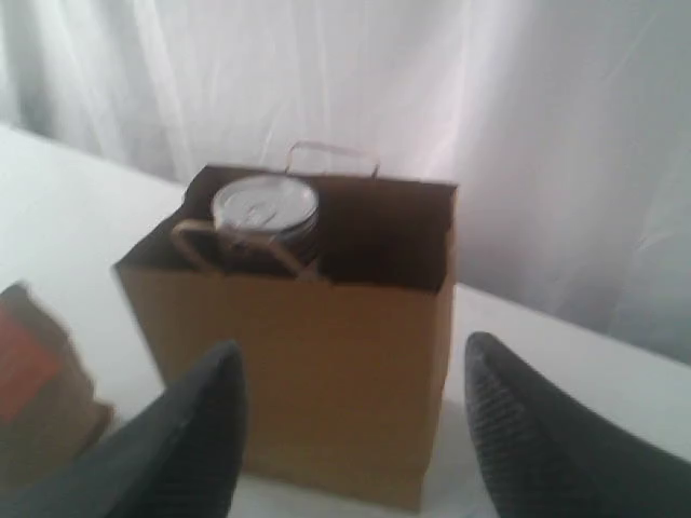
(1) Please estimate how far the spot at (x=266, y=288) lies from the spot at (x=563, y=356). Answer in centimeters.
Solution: 44.4 cm
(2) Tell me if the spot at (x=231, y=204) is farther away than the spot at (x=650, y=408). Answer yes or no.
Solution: No
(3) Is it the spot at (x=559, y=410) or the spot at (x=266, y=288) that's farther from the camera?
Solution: The spot at (x=266, y=288)
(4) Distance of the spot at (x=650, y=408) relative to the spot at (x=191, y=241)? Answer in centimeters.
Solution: 50.6 cm
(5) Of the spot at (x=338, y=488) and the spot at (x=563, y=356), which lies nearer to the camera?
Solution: The spot at (x=338, y=488)
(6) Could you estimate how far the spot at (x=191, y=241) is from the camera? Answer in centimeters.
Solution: 39.7 cm
